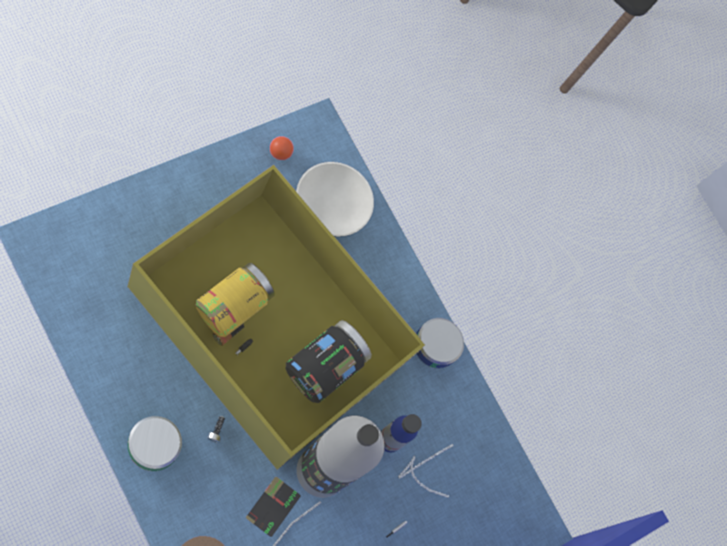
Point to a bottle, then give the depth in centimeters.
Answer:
(340, 457), 183.8 centimeters

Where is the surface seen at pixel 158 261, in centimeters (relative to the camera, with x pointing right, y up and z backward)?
(-34.4, 1.9, -207.4)

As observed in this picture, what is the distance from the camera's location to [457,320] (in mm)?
3182

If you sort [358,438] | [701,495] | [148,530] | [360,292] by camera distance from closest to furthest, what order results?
[358,438] → [148,530] → [360,292] → [701,495]

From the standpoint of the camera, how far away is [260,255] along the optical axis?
2.171m

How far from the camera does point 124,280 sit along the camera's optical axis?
2.097 meters

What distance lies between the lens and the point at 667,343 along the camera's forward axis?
3316 millimetres

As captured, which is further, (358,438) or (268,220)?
(268,220)

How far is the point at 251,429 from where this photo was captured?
2.031 meters

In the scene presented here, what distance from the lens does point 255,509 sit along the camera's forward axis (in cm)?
202.9

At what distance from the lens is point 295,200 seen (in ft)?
6.914

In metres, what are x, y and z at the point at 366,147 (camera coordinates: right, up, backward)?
(0.008, 0.331, -3.277)

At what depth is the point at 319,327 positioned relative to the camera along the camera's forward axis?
215.6cm

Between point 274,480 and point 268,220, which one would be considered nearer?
point 274,480

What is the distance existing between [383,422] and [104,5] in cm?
160.7

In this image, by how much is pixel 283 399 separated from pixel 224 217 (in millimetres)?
331

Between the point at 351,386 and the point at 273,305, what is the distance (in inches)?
7.68

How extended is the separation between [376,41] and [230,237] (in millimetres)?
1376
